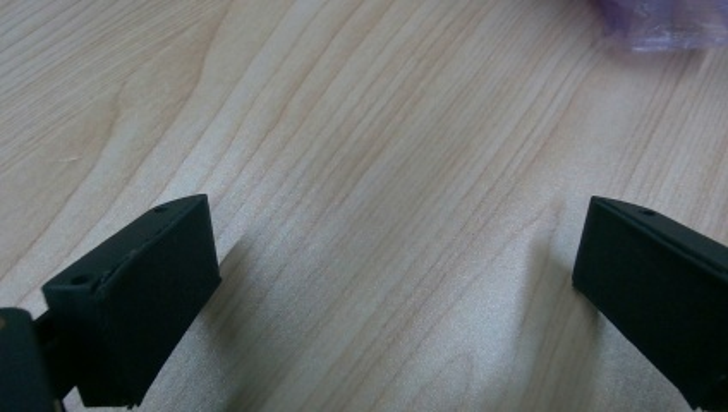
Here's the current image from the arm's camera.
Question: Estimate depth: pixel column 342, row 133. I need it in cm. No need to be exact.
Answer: It's about 12 centimeters away.

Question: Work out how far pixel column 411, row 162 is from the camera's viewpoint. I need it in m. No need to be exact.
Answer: It's about 0.11 meters away.

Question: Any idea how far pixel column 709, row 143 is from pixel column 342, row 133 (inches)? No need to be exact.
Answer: I'd say 4 inches.

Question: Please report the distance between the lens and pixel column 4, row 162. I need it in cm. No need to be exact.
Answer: That's 11 centimeters.

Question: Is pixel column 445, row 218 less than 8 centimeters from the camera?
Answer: no

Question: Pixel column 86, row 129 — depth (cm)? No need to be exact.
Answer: Depth: 12 centimeters.

